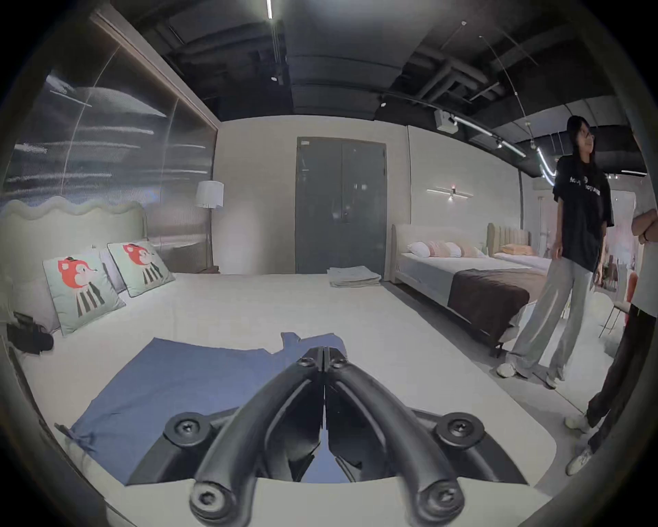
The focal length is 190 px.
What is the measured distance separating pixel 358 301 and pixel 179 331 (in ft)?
2.473

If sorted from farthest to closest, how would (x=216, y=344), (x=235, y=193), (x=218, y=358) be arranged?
(x=235, y=193) → (x=216, y=344) → (x=218, y=358)

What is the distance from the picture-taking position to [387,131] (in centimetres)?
272.7

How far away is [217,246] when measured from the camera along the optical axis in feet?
9.060

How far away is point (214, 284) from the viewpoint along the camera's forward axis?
3.521ft

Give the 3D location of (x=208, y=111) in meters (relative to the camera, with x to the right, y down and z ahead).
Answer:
(-1.805, -2.281, 1.931)

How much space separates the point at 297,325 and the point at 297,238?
236.1 centimetres

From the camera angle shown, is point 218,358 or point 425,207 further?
point 425,207

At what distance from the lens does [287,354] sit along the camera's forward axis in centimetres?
47.2

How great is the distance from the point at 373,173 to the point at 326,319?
2796 mm

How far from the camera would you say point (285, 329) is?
0.613 m

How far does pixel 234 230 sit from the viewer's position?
9.053 ft

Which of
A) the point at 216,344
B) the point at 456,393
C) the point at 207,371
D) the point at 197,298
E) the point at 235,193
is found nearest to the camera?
the point at 456,393

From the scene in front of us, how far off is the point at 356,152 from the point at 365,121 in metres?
0.639

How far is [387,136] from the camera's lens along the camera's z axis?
9.002 ft

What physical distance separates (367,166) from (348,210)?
2.621 feet

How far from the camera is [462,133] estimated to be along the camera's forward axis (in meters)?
2.827

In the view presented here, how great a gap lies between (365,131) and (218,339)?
11.178 ft

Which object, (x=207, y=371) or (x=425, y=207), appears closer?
(x=207, y=371)

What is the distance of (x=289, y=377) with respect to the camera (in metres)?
0.077

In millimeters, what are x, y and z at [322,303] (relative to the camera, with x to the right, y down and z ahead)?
(-30, 174, 860)

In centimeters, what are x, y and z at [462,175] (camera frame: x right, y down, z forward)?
(258.8, -171.9, 294.7)

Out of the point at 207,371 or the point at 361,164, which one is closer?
the point at 207,371
